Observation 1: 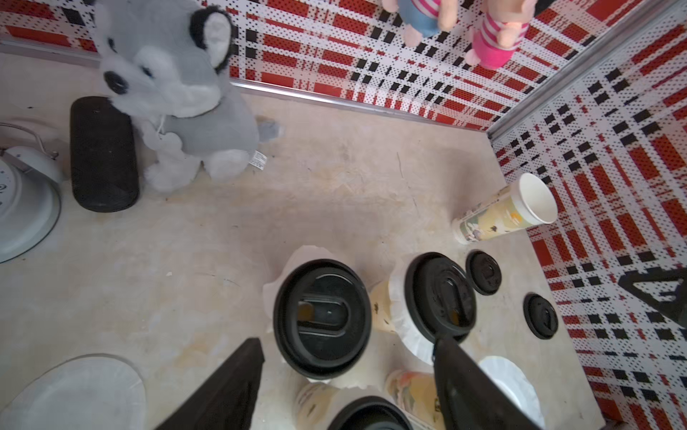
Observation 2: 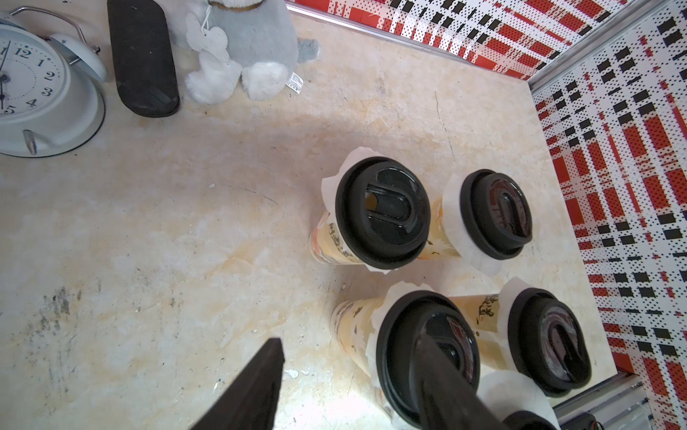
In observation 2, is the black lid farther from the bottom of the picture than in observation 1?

yes

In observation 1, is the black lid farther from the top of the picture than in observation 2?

yes

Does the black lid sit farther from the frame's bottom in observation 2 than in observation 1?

yes

